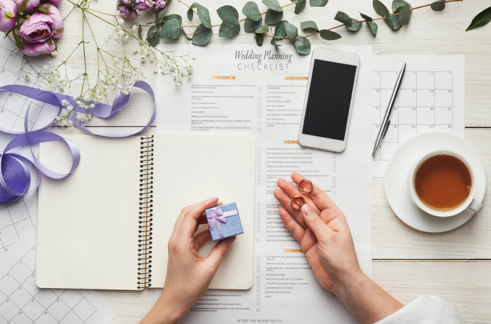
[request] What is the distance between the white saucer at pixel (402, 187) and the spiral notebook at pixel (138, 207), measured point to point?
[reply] About 35.5 cm, straight-line.
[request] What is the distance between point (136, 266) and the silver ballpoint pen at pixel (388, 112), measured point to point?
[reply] About 39.6 cm, straight-line.
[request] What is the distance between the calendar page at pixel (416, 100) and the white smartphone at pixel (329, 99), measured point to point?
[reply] About 12.1 cm, straight-line.
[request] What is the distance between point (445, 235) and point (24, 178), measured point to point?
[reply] About 57.3 cm, straight-line.
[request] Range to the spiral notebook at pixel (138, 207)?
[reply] Close to 54.5 cm.
